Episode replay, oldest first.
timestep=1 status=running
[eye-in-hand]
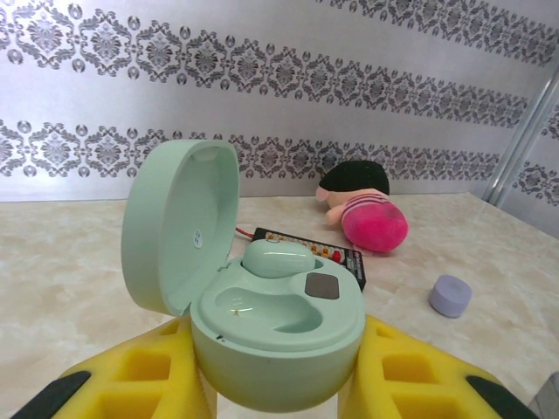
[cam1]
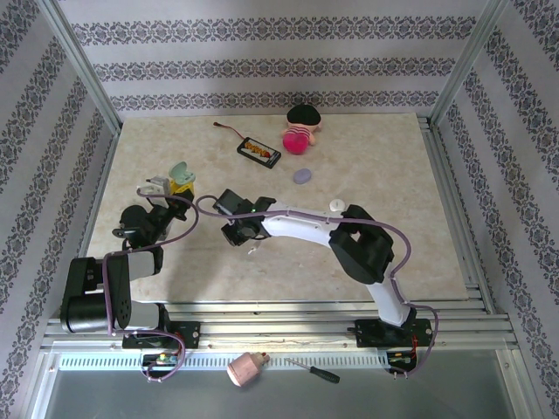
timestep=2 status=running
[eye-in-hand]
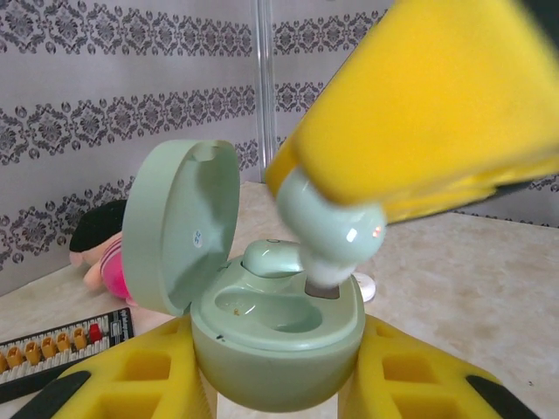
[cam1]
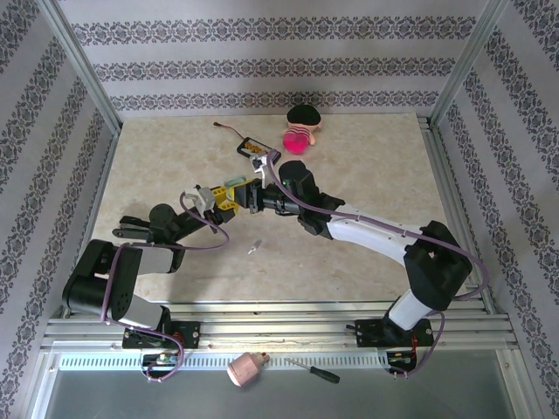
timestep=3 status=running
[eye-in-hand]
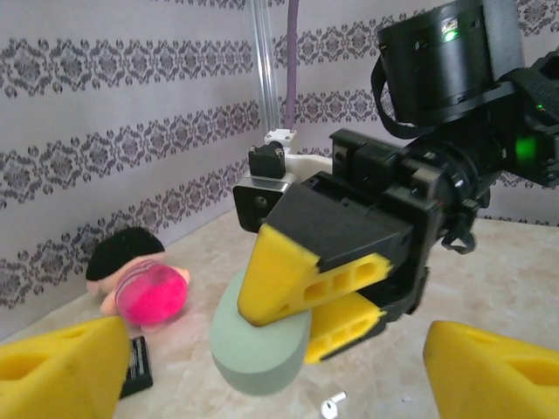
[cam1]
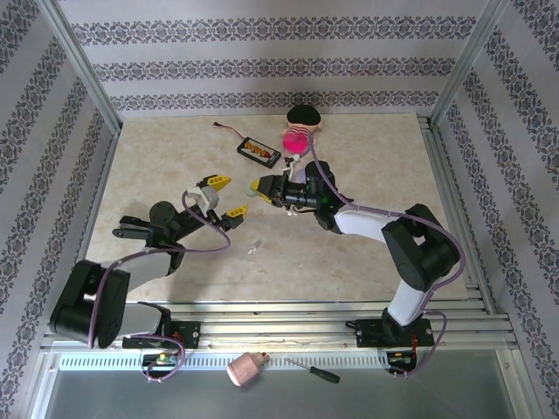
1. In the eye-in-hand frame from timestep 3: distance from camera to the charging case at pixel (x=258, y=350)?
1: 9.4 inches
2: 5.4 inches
2: 5.4 inches
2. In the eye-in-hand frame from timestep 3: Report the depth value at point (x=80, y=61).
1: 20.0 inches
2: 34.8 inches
1: 20.0 inches
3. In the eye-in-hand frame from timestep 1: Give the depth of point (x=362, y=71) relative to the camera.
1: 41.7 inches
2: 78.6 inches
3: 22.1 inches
3: 22.1 inches
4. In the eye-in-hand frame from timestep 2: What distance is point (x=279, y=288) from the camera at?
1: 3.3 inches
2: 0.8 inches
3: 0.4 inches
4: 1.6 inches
1: 3.3 inches
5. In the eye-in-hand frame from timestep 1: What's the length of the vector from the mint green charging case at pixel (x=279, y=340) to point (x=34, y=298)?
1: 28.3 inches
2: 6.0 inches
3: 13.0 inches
3: 13.0 inches
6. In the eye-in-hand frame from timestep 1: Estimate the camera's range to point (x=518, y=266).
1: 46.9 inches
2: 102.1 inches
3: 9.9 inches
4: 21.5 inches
4: 21.5 inches
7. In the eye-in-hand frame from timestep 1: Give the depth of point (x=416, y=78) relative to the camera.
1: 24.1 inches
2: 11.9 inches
1: 24.1 inches
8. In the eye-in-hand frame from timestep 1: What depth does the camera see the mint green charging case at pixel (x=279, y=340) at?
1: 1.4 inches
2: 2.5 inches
2: 2.5 inches
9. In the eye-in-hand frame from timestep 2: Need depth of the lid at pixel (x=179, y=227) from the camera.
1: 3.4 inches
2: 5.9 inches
1: 3.4 inches
